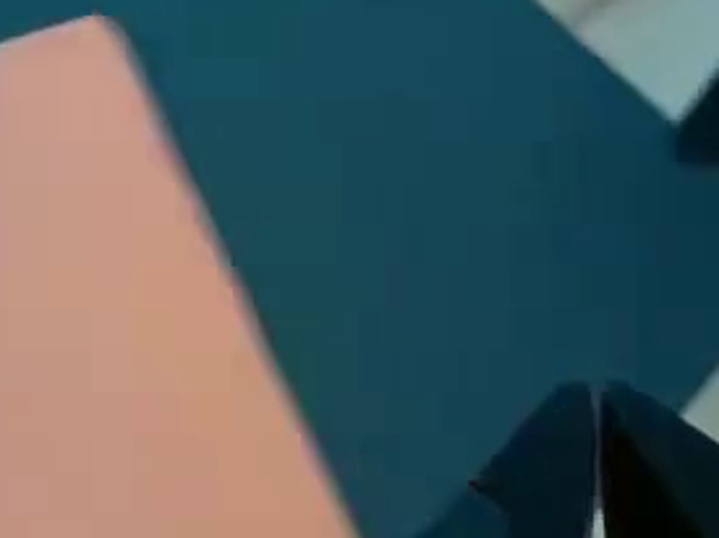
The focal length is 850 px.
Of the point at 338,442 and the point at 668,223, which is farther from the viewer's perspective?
the point at 668,223

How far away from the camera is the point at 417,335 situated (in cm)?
25.3

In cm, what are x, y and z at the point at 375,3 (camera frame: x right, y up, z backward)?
(0.6, 9.2, -29.9)

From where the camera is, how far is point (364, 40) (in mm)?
293

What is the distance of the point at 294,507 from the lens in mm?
232

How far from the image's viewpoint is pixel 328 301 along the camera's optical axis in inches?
10.07

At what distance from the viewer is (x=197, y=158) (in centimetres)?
27.2

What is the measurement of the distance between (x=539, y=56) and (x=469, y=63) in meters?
0.026

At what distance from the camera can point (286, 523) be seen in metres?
0.231

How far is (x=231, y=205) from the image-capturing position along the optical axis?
267mm

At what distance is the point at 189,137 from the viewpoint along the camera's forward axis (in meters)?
0.275

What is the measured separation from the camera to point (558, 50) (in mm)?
296

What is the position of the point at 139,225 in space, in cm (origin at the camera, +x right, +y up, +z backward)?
(-6.2, 1.2, -26.2)

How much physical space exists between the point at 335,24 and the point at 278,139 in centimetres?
4.9

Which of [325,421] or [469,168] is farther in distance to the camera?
[469,168]

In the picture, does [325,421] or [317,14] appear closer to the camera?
[325,421]

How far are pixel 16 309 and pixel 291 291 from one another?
0.073 m

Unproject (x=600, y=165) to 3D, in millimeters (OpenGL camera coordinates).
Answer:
(81, 35, -279)

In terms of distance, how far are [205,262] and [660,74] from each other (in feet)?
0.561

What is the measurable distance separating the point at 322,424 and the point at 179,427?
0.038 m
